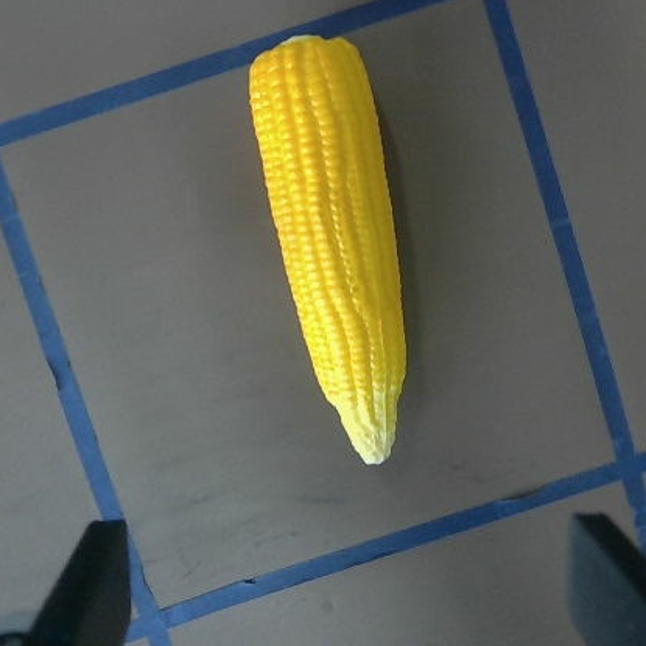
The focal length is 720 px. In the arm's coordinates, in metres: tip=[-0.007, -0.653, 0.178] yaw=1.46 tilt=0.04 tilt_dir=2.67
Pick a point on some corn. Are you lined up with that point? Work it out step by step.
Corn: pixel (310, 92)
Where the gripper would land: (307, 369)
Offset right in the image ≈ 0.000 m
Offset up in the image ≈ 0.120 m
Image right, in the arm's axes = (cos(yaw), sin(yaw)) = (cos(1.46), sin(1.46)) = (0.111, 0.994)
Image up, in the arm's axes = (-sin(yaw), cos(yaw)) = (-0.994, 0.111)
Move = offset right × image right + offset up × image up = 0.000 × (0.111, 0.994) + 0.120 × (-0.994, 0.111) = (-0.119, 0.013) m
New position = tip + move = (-0.007, -0.653) + (-0.119, 0.013) = (-0.126, -0.640) m
Distance to move = √((-0.119)² + 0.013²) = 0.120 m
Lined up (within 0.02 m)? 0.120 ≥ 0.02, so no
